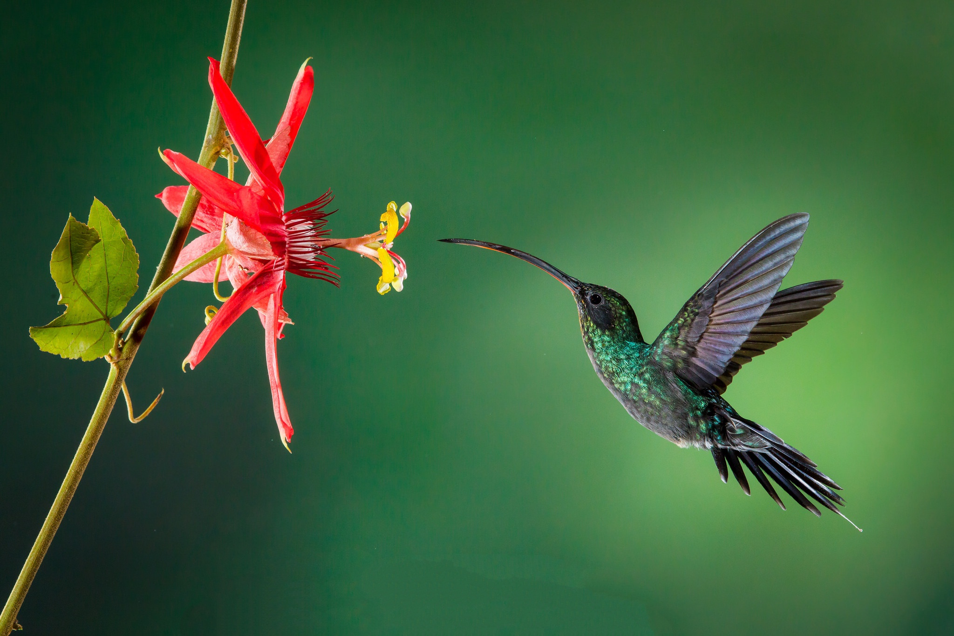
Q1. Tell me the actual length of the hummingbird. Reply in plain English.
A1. Around 13.8 centimeters long.

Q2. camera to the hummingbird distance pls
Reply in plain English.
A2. I'd say 22.8 centimeters.

